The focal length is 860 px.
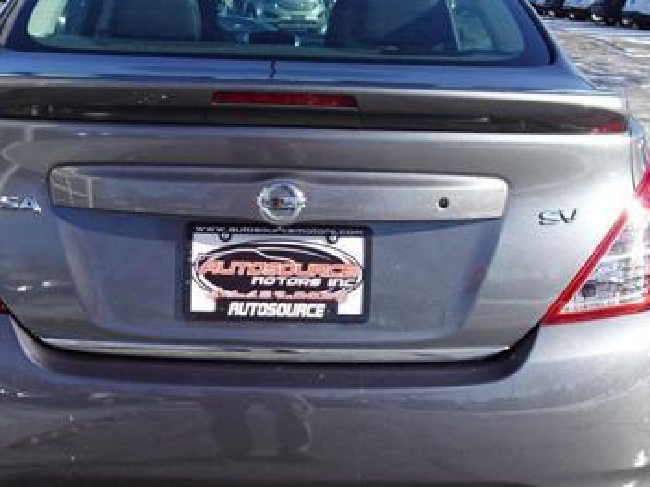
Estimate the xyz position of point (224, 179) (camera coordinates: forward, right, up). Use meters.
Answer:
(1.60, -0.19, 0.12)

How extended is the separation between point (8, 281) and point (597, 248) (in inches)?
45.2

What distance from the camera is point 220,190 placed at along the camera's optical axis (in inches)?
63.0

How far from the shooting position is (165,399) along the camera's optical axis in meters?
1.61

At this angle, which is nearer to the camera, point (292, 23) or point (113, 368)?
point (113, 368)

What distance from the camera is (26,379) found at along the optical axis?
1606 millimetres

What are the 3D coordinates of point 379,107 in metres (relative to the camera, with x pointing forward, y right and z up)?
(1.63, 0.10, 0.26)

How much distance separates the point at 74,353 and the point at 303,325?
0.45m

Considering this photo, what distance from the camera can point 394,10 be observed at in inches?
93.7

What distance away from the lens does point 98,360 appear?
1648 mm

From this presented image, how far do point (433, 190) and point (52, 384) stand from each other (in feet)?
2.65

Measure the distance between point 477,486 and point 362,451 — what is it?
0.24m

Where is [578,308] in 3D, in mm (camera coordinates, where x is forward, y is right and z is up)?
(1731, 500, -130)

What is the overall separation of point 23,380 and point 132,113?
55 cm

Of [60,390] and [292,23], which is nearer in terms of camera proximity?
[60,390]

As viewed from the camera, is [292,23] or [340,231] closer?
[340,231]

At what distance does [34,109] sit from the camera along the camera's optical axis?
1.60m

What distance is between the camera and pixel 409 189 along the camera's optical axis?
1.64m

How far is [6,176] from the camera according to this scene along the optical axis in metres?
1.59

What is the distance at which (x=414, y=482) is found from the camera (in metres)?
1.68

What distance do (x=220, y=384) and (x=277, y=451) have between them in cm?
17
